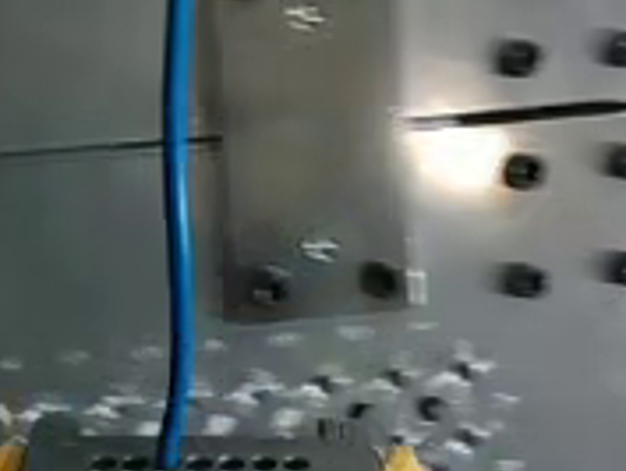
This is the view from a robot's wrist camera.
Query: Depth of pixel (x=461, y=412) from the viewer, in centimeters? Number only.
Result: 30.9
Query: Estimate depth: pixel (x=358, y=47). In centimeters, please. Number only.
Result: 28.9
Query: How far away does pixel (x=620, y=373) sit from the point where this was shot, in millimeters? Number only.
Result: 316
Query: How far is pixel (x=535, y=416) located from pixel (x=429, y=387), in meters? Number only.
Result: 0.032
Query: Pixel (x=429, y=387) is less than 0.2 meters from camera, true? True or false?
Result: false
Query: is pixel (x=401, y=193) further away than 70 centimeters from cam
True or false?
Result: false
